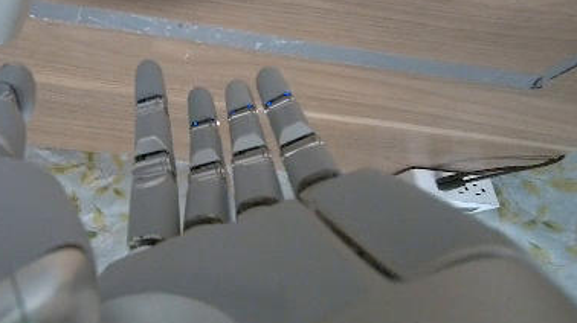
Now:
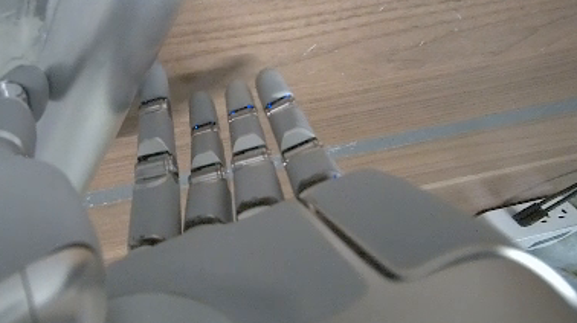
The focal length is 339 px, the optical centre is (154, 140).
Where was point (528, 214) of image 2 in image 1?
[449, 180]
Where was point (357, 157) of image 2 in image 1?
[302, 61]
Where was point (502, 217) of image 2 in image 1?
[428, 178]
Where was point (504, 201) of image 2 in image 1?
[437, 165]
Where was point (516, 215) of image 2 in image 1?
[439, 179]
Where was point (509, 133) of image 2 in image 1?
[456, 90]
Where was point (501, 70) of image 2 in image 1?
[464, 11]
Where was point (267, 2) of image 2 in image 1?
out of view
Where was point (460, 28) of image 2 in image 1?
out of view
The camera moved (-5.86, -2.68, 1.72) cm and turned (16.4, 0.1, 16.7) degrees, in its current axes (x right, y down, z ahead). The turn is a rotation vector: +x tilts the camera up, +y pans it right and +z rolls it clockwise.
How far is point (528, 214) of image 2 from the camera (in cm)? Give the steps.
Match in image 1: (449, 180)
Lens distortion: small, but non-square pixels can throw off triangulation
Estimated depth ~ 45.6 cm
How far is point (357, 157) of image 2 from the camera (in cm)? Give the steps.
Match in image 1: (302, 61)
Lens distortion: small, but non-square pixels can throw off triangulation
Estimated depth ~ 30.0 cm
